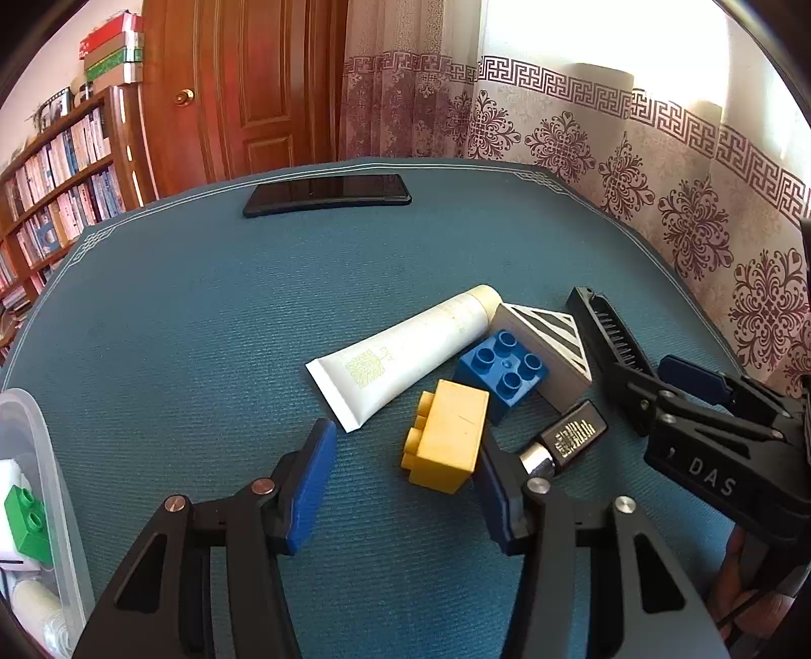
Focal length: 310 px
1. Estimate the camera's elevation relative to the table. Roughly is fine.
122 mm
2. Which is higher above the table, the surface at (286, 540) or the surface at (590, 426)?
the surface at (286, 540)
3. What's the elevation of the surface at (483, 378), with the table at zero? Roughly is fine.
18 mm
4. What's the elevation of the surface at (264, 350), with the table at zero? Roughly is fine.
0 mm
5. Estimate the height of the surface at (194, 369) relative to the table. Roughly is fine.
0 mm
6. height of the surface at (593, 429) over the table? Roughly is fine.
18 mm
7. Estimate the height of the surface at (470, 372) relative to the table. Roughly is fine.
17 mm
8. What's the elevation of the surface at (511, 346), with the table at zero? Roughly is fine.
23 mm
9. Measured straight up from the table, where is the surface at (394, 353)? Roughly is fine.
16 mm
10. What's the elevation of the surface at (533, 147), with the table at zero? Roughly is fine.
38 mm
